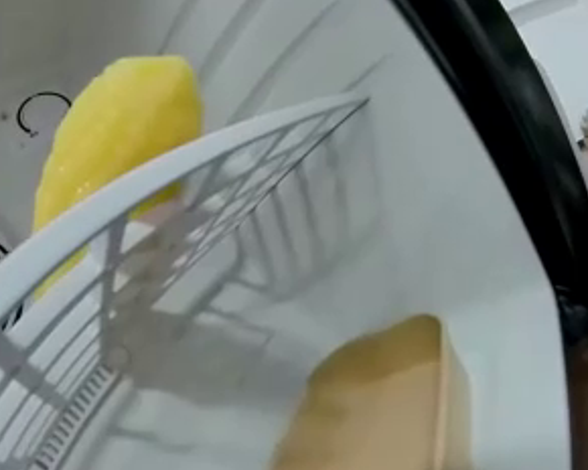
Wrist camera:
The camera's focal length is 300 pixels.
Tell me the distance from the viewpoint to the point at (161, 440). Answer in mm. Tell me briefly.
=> The distance from the camera to the point at (161, 440) is 189 millimeters.
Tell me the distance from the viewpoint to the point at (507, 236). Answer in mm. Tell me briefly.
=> The point at (507, 236) lies at roughly 162 millimeters from the camera.
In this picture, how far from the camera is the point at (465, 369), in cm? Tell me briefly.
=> Relative to the camera, the point at (465, 369) sits at a depth of 15.1 centimeters.
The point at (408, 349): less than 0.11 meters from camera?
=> no
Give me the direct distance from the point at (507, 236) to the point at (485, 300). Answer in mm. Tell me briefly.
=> The point at (507, 236) and the point at (485, 300) sit about 54 millimeters from each other.
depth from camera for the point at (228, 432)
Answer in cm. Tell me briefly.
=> The camera sees the point at (228, 432) at a depth of 21.0 centimeters.
